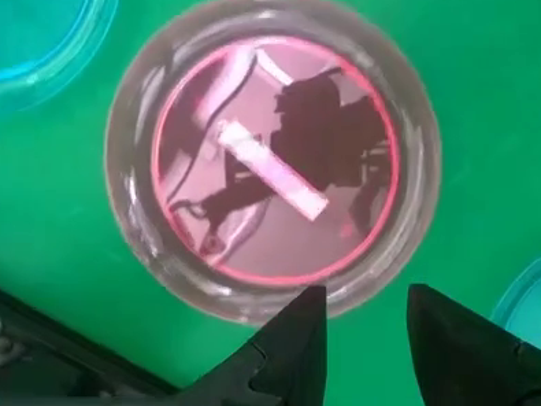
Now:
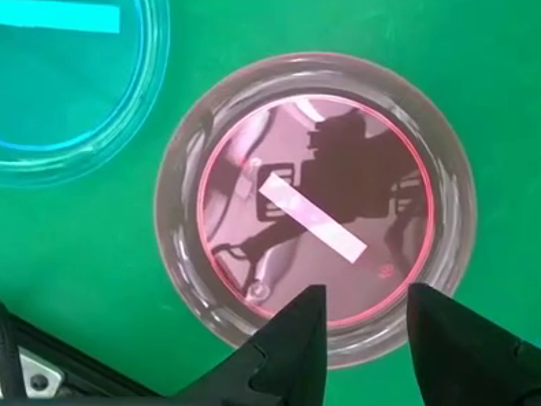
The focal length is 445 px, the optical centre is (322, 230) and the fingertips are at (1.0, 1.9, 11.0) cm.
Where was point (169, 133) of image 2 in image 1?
[124, 67]
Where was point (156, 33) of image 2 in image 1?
out of view
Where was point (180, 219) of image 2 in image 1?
[132, 162]
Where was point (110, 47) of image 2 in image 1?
out of view
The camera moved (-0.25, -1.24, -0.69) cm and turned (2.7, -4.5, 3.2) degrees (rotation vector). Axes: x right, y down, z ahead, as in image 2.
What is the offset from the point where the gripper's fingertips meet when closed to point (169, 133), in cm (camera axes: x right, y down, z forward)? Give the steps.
In image 1: (124, 67)
Lens distortion: small
Without the rotation = (124, 67) rotated by (-2.7, 4.5, -3.2) degrees = (159, 105)
Disparity in y = 105 - 133 = -28 px
Pixels from centre = 105 - 230 = -125 px
Depth = (focal length * move down - pixels from centre * move ahead) / disparity = (445 * (-1.24) - (-125) * (-0.69)) / (-28) = (-551.8 - 86.25) / (-28) = -638.05 / (-28) = 22.8 cm
Right of the camera = (x - centre x) * depth / focal length = (169 - 322) * 22.8 / 445 = -7.8 cm
Down from the camera = (y - centre y) * depth / focal length = (133 - 230) * 22.8 / 445 = -5.0 cm
Offset = (right, down, depth) - fingertips = (-7.8, -5.0, 22.8) - (1.0, 1.9, 11.0) = (-8.8, -6.9, 11.8) cm
Between the fingers? no
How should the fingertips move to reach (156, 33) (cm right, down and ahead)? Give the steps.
In image 1: out of view, so can't triangulate
Estimated depth ~ 21.8 cm
Right of the camera = (x - centre x) * depth / focal length = (156 - 322) * 21.8 / 445 = -8.1 cm
Down from the camera = (y - centre y) * depth / focal length = (33 - 230) * 21.8 / 445 = -9.7 cm
Offset = (right, down, depth) - fingertips = (-8.1, -9.7, 21.8) - (1.0, 1.9, 11.0) = (-9.1, -11.6, 10.8) cm
Between the fingers? no
